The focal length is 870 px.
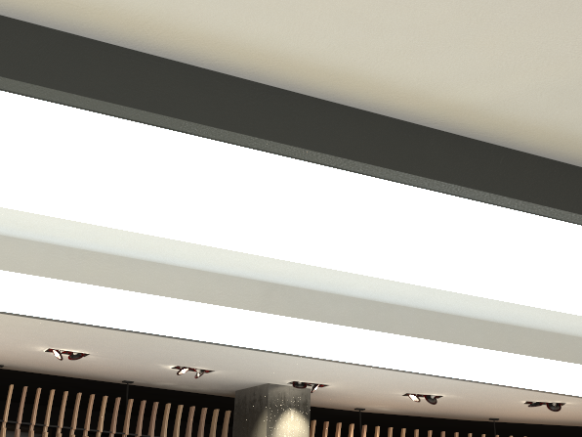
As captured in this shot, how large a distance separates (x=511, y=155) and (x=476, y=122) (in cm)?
33

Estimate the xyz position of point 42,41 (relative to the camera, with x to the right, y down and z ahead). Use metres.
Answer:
(-0.91, -0.65, 3.09)

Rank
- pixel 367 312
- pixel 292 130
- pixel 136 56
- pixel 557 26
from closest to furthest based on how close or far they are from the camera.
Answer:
1. pixel 557 26
2. pixel 136 56
3. pixel 292 130
4. pixel 367 312

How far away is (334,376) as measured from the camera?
10.8 meters

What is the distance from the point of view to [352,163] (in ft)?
11.8

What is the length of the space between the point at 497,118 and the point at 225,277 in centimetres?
309

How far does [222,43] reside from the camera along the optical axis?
3.18m

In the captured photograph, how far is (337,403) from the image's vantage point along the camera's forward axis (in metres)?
13.2

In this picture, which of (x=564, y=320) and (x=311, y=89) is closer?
(x=311, y=89)

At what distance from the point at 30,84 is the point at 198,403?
42.8 feet

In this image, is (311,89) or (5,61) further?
(311,89)

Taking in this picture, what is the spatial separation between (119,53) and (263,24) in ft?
1.90

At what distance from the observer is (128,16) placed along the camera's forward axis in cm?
302

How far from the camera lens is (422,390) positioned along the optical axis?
11.4 meters

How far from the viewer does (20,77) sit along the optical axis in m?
3.01

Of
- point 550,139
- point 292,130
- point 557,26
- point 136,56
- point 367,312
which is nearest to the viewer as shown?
point 557,26

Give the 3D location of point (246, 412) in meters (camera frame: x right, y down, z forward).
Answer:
(-0.62, 2.66, 12.10)

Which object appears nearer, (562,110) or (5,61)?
(5,61)

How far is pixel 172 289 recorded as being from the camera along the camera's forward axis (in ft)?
20.1

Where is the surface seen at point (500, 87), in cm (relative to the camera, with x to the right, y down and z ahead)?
(82, -51, 343)

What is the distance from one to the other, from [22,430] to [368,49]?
16457mm

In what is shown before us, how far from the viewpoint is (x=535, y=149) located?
157 inches

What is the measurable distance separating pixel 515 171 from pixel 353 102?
866 mm
